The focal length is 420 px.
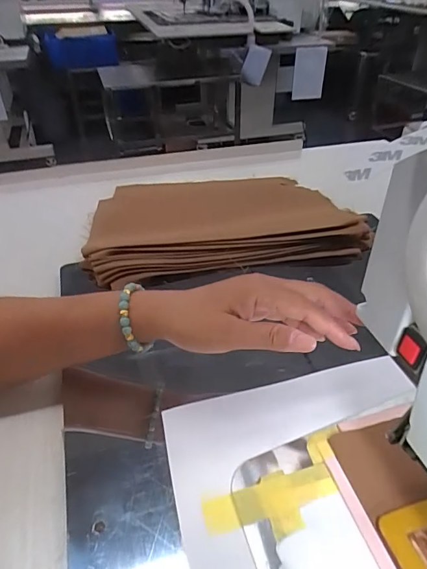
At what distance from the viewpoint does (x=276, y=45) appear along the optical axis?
2.52 metres

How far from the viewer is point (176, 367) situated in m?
0.42

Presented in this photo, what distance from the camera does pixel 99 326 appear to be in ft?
1.08

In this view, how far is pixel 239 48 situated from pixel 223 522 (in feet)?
8.97

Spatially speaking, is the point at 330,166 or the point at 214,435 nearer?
the point at 214,435

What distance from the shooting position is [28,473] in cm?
32.9

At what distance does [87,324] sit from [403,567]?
27.6 cm

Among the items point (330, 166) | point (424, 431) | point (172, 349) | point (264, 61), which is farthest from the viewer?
point (264, 61)

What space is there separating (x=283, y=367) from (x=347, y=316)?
0.10m

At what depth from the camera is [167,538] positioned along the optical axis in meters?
0.29

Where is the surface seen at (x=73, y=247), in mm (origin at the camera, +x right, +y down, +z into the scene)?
(-272, -72, 807)

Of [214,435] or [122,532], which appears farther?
[214,435]

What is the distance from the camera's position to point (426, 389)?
231 mm

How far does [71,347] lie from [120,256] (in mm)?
190

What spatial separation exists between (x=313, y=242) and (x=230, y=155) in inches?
14.36

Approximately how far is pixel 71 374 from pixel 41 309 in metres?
0.10

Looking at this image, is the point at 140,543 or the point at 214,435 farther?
the point at 214,435

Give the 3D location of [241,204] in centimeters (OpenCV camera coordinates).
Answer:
(5.2, -15.2, 79.1)

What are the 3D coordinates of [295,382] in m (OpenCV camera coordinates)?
(0.076, 0.092, 0.387)

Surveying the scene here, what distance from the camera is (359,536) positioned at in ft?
0.93

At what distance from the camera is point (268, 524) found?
288 mm

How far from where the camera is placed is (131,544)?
0.933ft

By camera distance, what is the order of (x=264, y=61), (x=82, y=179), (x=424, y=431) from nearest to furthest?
(x=424, y=431)
(x=82, y=179)
(x=264, y=61)
